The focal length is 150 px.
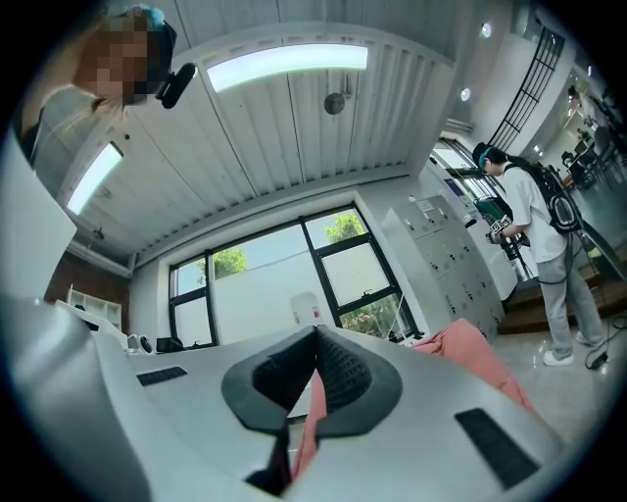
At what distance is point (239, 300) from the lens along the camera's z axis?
1945mm

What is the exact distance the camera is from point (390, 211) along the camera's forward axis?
1.613 metres

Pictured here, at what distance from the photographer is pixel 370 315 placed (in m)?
1.881

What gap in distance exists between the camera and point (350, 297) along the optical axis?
192.0 cm

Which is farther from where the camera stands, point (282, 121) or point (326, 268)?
point (326, 268)

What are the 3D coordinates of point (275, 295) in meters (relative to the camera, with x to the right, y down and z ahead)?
(-0.582, 0.570, 1.958)

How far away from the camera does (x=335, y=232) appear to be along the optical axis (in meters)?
2.329

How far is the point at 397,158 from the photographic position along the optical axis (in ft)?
7.300

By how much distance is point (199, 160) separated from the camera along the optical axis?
50.04 inches

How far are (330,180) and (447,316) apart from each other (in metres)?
2.323

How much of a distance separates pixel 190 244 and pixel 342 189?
2640mm

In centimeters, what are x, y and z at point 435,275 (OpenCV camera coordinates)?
(115.6, 20.5, 123.8)

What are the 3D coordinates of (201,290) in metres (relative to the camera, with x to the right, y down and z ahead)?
(-1.878, 0.587, 1.993)

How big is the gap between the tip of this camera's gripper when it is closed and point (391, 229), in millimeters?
1889

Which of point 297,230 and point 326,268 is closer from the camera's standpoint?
point 326,268

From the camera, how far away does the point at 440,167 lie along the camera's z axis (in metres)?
2.568

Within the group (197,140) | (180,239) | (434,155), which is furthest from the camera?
(434,155)

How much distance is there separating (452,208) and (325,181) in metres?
1.855

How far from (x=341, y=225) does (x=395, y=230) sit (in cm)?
93.7

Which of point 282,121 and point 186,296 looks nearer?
point 282,121

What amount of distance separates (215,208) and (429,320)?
327.0cm

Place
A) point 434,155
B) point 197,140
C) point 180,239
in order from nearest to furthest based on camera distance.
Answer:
point 197,140 < point 180,239 < point 434,155

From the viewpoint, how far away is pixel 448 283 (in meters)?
1.188

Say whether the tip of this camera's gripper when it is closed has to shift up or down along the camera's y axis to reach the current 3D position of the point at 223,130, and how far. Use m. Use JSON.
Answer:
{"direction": "up", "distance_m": 1.347}

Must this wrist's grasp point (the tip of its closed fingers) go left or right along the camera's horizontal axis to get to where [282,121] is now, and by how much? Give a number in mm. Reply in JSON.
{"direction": "left", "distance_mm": 382}

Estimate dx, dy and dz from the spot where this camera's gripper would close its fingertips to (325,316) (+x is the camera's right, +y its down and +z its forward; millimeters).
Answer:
(104, 744, 1717)

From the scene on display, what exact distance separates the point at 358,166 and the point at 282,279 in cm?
215.6
